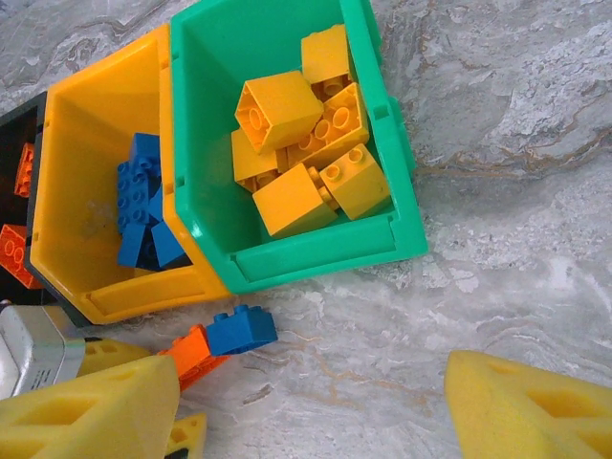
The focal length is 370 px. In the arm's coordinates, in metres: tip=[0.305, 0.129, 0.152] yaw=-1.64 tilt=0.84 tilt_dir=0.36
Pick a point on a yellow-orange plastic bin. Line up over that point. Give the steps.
Yellow-orange plastic bin: at (120, 98)
Spot straight below the gripper: (411, 356)
Error right in the image ≈ -0.192 m
Error up in the image ≈ 0.193 m
Image right, in the arm's axes = (cos(yaw), sin(yaw)) = (cos(-1.64), sin(-1.64)) = (-0.069, -0.998)
Image up, in the arm's axes = (-sin(yaw), cos(yaw)) = (0.998, -0.069)
Move = error right * image right + error up * image up = -0.192 * (-0.069, -0.998) + 0.193 * (0.998, -0.069) = (0.206, 0.178) m
New position = tip + move = (0.305, 0.129) + (0.206, 0.178) = (0.511, 0.307) m
Distance to move = sqrt(0.206^2 + 0.178^2) = 0.272 m
Lined up to begin with (within 0.02 m)? 0.272 >= 0.02, so no
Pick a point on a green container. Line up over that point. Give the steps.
Green container: at (228, 42)
Spot straight below the gripper: (411, 356)
Error right in the image ≈ -0.092 m
Error up in the image ≈ 0.206 m
Image right, in the arm's axes = (cos(yaw), sin(yaw)) = (cos(-1.64), sin(-1.64)) = (-0.069, -0.998)
Image up, in the arm's axes = (-sin(yaw), cos(yaw)) = (0.998, -0.069)
Move = error right * image right + error up * image up = -0.092 * (-0.069, -0.998) + 0.206 * (0.998, -0.069) = (0.212, 0.078) m
New position = tip + move = (0.305, 0.129) + (0.212, 0.078) = (0.517, 0.207) m
Distance to move = sqrt(0.212^2 + 0.078^2) = 0.226 m
Lined up to begin with (within 0.02 m)? 0.226 >= 0.02, so no
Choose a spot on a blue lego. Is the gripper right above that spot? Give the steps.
Blue lego: at (239, 334)
Spot straight below the gripper: (411, 356)
Error right in the image ≈ -0.094 m
Error up in the image ≈ 0.014 m
Image right, in the arm's axes = (cos(yaw), sin(yaw)) = (cos(-1.64), sin(-1.64)) = (-0.069, -0.998)
Image up, in the arm's axes = (-sin(yaw), cos(yaw)) = (0.998, -0.069)
Move = error right * image right + error up * image up = -0.094 * (-0.069, -0.998) + 0.014 * (0.998, -0.069) = (0.020, 0.093) m
New position = tip + move = (0.305, 0.129) + (0.020, 0.093) = (0.325, 0.222) m
Distance to move = sqrt(0.020^2 + 0.093^2) = 0.095 m
Lined up (within 0.02 m)? 0.095 >= 0.02, so no
